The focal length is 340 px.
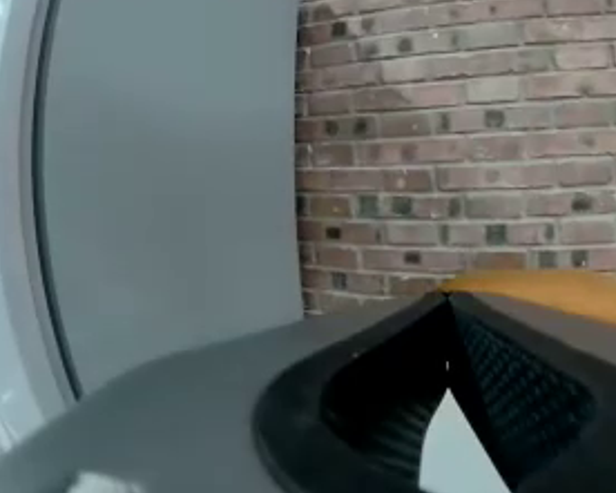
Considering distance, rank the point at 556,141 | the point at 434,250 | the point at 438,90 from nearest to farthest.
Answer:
1. the point at 556,141
2. the point at 438,90
3. the point at 434,250

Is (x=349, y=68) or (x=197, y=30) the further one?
(x=349, y=68)

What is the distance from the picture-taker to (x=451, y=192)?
0.64m

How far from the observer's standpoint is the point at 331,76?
72.8 centimetres

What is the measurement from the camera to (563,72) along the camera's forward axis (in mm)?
448

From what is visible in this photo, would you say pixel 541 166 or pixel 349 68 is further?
pixel 349 68

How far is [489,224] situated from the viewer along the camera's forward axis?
0.62 meters

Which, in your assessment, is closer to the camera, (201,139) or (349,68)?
(201,139)

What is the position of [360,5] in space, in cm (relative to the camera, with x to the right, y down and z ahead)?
(8.3, -54.3, 64.7)

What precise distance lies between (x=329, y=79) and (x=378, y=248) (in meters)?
0.41

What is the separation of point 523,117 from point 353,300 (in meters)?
0.57

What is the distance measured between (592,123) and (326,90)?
59.5 cm

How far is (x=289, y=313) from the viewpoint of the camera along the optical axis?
31.21 inches

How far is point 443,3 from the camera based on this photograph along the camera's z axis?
1.774ft

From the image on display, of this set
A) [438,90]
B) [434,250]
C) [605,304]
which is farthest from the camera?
[434,250]

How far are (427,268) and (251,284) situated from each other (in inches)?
13.96

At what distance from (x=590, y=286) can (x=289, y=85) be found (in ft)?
2.31

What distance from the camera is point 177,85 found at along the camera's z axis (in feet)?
1.56

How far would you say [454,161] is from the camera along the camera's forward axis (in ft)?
2.04

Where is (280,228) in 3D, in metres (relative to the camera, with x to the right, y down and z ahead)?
(-0.057, -0.036, 0.740)

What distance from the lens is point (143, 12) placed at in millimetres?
398

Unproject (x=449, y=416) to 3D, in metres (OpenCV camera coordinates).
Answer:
(0.167, 0.237, 0.434)

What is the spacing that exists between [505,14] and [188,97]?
0.61m
